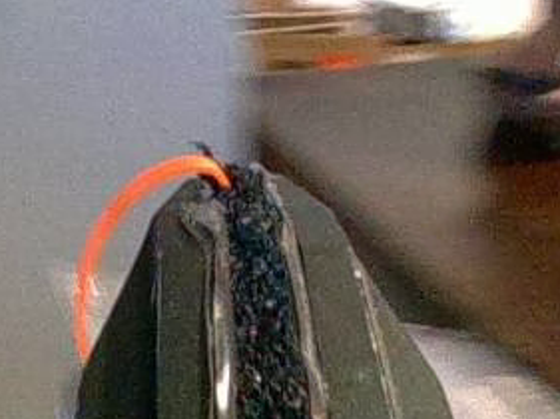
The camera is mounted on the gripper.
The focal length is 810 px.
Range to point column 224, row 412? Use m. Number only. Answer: 0.071
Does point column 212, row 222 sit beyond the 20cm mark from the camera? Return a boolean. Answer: False
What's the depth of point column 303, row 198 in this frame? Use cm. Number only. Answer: 9.5
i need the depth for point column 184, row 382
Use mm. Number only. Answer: 73
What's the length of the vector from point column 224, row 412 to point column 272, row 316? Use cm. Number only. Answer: 1.1
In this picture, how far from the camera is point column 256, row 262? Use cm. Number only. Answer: 8.4
